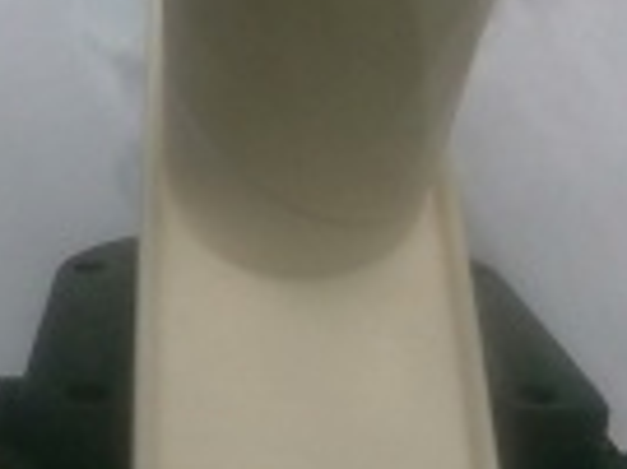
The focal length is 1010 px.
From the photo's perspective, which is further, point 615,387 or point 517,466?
point 615,387

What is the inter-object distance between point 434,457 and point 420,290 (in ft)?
0.053

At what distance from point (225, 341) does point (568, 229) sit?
0.399 feet

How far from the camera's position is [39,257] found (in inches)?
6.99

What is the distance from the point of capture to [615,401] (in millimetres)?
178

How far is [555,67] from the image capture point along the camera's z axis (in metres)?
0.212

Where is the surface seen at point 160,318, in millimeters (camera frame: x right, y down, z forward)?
(-13, 7, 85)

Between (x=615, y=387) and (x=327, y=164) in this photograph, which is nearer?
(x=327, y=164)

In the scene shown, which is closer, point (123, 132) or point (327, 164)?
point (327, 164)

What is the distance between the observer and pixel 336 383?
83mm

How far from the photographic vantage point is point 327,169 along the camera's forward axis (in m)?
0.085

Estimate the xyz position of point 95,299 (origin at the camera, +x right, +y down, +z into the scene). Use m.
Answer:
(-0.021, 0.006, 0.095)

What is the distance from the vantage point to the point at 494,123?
203 millimetres

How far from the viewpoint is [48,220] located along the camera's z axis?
7.14 inches

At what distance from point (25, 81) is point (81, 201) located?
0.099 ft

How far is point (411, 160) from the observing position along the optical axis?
0.087 metres

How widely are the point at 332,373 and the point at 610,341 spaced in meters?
0.111

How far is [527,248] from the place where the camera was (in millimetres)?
190

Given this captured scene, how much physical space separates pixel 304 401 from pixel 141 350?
0.046 ft

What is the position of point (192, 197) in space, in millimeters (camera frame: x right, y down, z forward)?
(-11, -3, 91)
